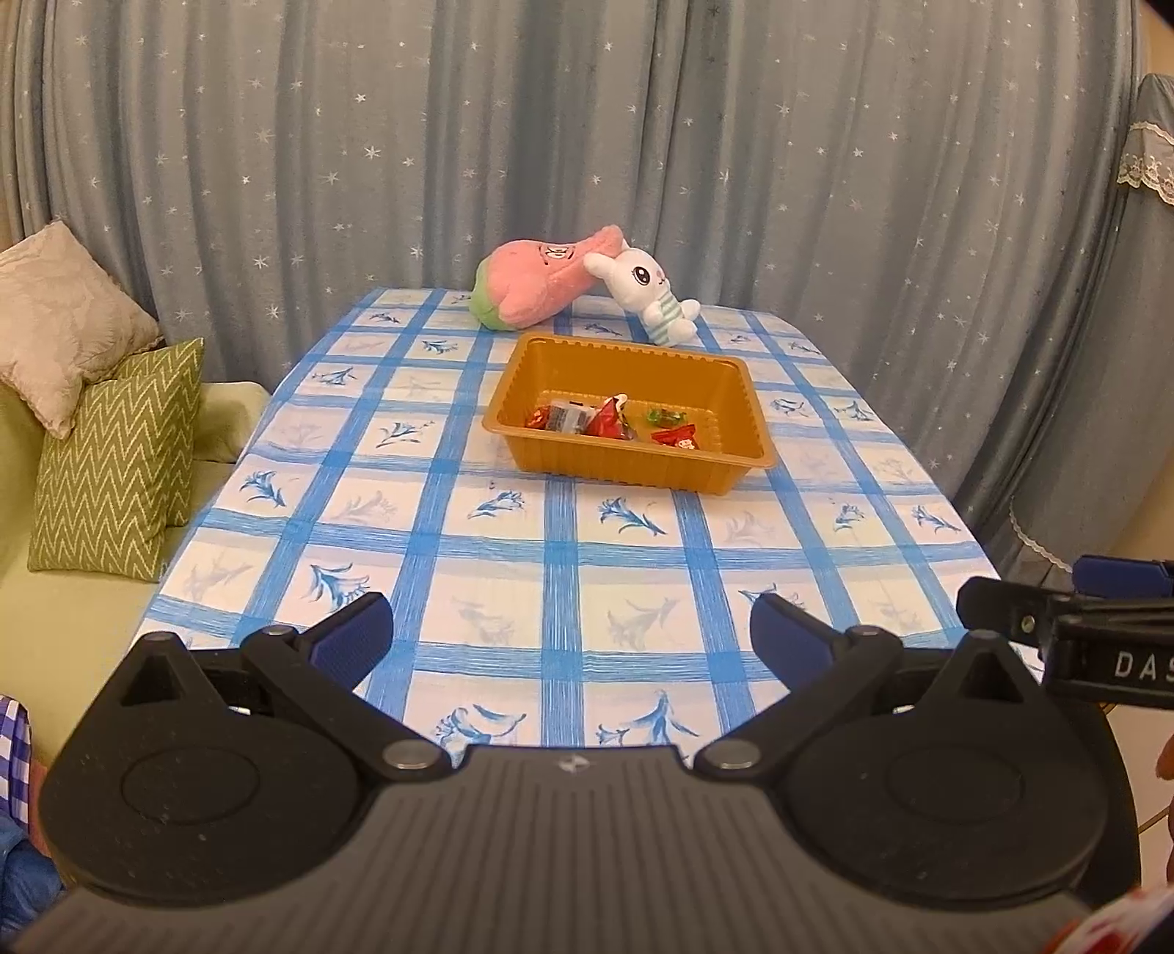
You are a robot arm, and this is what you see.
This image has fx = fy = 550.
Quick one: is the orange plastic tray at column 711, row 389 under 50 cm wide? Yes
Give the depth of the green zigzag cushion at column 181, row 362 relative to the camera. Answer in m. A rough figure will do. 0.85 m
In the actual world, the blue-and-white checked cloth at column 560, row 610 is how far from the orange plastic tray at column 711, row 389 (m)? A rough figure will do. 0.36 m
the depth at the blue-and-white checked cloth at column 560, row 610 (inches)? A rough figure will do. 16 in
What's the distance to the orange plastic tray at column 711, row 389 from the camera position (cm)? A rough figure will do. 64 cm
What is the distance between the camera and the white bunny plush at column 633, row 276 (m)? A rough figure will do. 0.74 m
